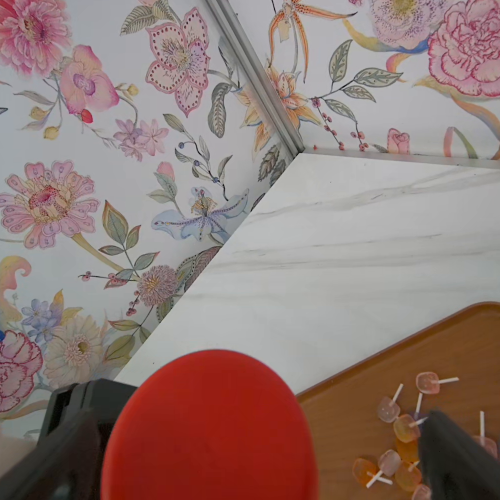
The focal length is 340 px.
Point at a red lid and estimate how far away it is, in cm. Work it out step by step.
Pixel: (207, 485)
Edge pixels: (105, 453), (313, 453)
Apparent span = 313 - 105 = 208 px
True span ≈ 6.1 cm
Distance from the camera = focal length × true span / apparent span = 340 × 6.1 / 208 = 10.0 cm
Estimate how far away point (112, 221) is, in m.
0.662
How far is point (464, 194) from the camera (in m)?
0.482
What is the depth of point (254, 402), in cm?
10.8
